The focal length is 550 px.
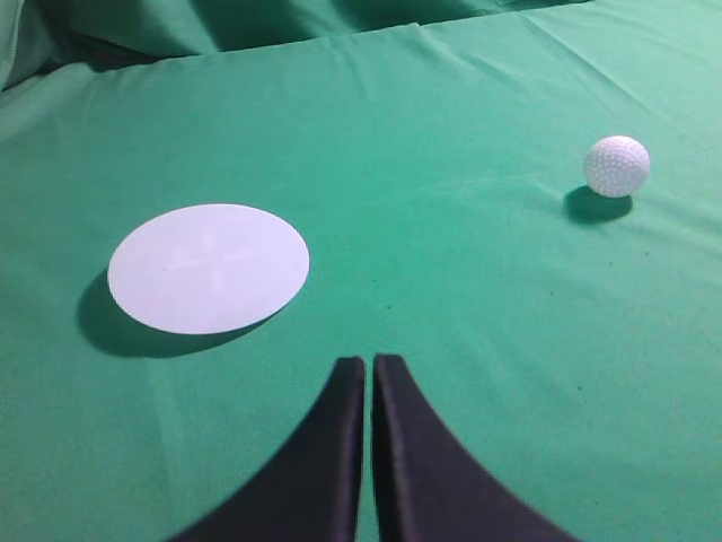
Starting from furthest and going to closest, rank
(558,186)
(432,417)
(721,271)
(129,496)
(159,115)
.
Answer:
(159,115), (558,186), (721,271), (129,496), (432,417)

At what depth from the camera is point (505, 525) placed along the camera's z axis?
6.3 cm

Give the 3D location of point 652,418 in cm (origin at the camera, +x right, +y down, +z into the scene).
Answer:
(13.0, 7.4, 24.9)

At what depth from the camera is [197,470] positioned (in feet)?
0.81

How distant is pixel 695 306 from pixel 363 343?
177 mm

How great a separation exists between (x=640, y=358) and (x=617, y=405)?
33 mm

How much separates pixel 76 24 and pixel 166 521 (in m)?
0.60

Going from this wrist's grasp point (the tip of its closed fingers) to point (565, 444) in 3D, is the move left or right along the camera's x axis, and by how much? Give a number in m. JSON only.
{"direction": "right", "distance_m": 0.086}

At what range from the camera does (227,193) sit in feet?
1.39

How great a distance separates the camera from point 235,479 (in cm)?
24.2

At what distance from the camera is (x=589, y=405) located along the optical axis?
0.26 m

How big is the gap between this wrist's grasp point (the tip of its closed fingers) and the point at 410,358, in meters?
0.17

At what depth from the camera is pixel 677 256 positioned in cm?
32.9

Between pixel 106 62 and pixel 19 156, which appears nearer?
pixel 19 156

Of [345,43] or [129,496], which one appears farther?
[345,43]

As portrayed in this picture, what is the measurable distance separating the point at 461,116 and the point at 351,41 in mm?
244

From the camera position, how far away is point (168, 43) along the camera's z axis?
663 millimetres

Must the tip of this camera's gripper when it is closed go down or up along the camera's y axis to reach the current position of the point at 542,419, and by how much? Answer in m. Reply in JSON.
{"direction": "down", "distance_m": 0.044}

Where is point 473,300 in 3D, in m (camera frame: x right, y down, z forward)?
(0.063, 0.027, 0.314)

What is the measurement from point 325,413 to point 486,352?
208mm

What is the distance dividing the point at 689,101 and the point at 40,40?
665 millimetres

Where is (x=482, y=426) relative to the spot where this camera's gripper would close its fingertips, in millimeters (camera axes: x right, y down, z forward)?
(53, 47, 132)

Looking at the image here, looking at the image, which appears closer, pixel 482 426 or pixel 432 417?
pixel 432 417

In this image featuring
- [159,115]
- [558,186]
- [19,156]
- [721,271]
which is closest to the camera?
[721,271]

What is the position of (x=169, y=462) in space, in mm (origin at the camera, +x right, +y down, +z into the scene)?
(-86, 94, 251)

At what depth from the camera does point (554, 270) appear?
32.8cm

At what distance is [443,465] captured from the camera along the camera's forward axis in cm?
7.7
